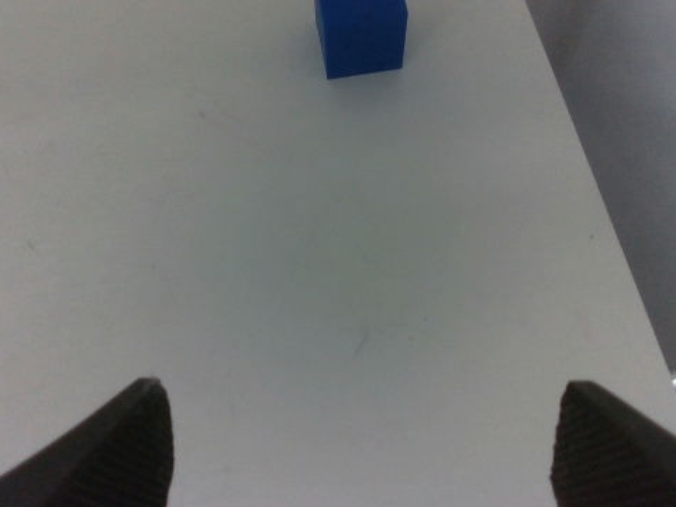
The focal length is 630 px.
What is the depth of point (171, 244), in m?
0.383
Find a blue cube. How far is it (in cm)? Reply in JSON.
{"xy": [362, 26], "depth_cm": 38.4}
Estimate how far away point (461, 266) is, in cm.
36.8
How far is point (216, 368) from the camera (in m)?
0.352
